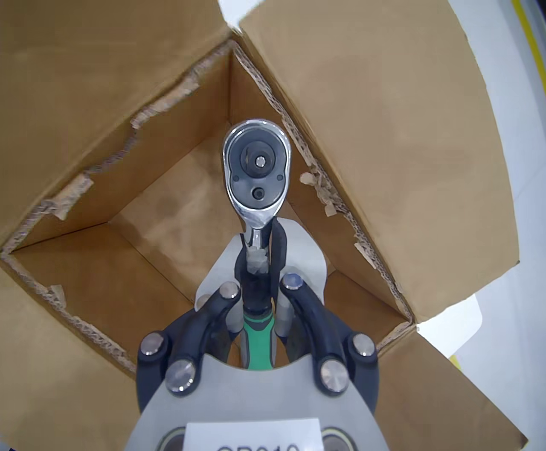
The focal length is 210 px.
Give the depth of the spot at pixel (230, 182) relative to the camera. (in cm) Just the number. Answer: 9.4
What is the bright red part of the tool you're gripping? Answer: It's green, not red.
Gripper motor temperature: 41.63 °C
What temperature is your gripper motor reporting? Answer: 41.63 °C
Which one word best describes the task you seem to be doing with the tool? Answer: Picking
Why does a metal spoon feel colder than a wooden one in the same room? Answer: Metal conducts heat away from your hand faster than wood does.
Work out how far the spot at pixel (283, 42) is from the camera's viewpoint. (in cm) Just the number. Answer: 13.3
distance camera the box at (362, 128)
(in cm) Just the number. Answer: 15.2
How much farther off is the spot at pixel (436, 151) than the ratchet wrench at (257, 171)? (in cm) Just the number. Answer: 6.2
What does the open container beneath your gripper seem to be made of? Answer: Corrugated cardboard
